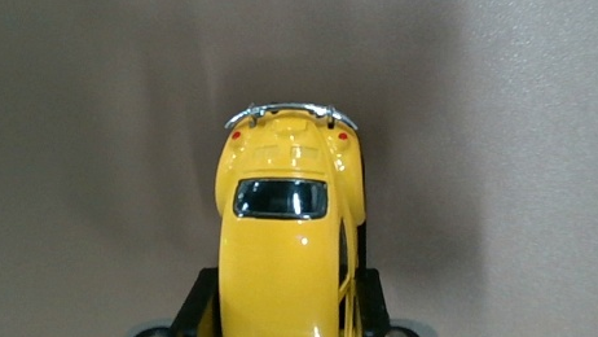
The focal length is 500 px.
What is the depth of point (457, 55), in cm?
15.2
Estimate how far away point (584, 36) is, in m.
0.15
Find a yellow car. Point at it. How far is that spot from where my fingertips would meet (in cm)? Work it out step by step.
Where the fingertips would meet: at (288, 296), depth ≈ 16.4 cm
Yellow car: at (287, 179), depth ≈ 13.4 cm
Forward = object depth − fingertip depth = 13.4 − 16.4 = -3.0 cm
Right of the fingertips ≈ 0.2 cm
Down from the fingertips ≈ -4.3 cm
Straight-line distance = √(forward² + right² + down²) = √((-3.0)² + 0.2² + (-4.3)²) = 5.2 cm
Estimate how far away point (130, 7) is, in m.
0.17
